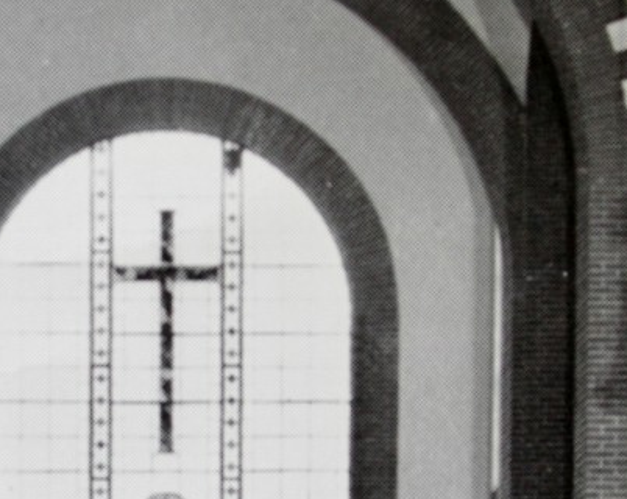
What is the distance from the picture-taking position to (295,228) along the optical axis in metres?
21.9

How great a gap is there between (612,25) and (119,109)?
677cm

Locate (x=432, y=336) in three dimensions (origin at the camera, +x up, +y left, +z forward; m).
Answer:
(-0.79, -1.08, 21.44)

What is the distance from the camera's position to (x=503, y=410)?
19922mm

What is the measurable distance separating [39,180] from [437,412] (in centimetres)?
421

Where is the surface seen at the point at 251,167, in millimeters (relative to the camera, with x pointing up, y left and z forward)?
(762, 574, 21916)

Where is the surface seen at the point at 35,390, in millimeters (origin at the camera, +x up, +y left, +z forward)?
(-1305, 2577, 21620)

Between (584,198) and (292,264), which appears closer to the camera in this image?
(584,198)

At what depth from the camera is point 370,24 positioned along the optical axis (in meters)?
21.2

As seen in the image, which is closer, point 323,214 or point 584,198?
point 584,198

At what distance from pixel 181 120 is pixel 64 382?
2655 mm

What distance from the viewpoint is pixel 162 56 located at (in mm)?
21596

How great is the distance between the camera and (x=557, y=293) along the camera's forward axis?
60.7ft

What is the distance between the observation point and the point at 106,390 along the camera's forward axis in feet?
71.0

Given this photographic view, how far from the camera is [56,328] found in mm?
21723

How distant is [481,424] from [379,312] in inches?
54.5

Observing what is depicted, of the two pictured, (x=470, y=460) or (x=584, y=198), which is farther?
(x=470, y=460)

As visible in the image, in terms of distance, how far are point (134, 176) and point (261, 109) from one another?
1.34 m

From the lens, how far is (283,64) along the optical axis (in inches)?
852

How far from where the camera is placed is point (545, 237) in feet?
60.1

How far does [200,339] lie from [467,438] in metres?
2.64
